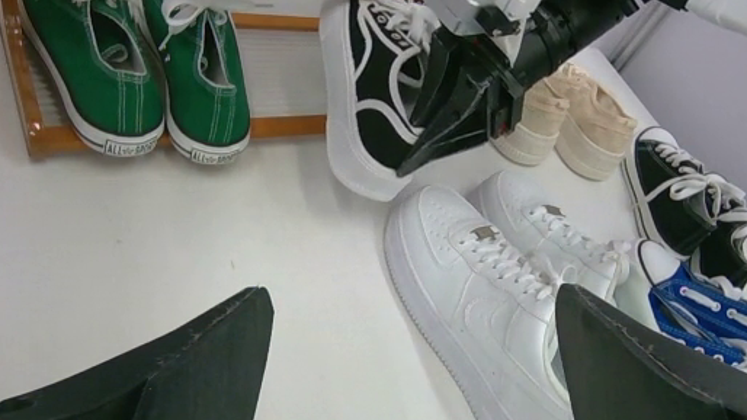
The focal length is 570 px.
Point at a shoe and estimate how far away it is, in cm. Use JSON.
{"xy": [79, 12], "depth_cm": 43.6}
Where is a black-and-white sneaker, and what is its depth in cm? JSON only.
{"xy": [374, 37], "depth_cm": 48.4}
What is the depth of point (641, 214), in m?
0.73
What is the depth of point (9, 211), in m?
0.41
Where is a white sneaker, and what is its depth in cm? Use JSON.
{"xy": [509, 198], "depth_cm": 57.1}
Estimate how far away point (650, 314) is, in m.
0.52
